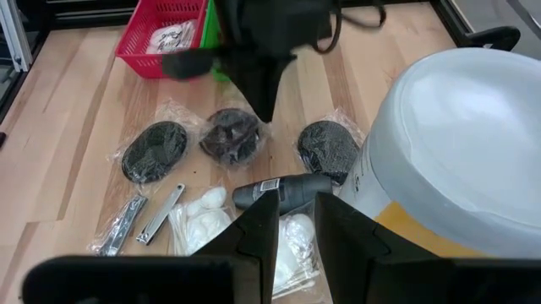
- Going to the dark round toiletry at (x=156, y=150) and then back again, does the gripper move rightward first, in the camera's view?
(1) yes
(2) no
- 2
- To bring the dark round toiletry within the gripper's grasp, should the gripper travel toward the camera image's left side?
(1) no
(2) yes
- 2
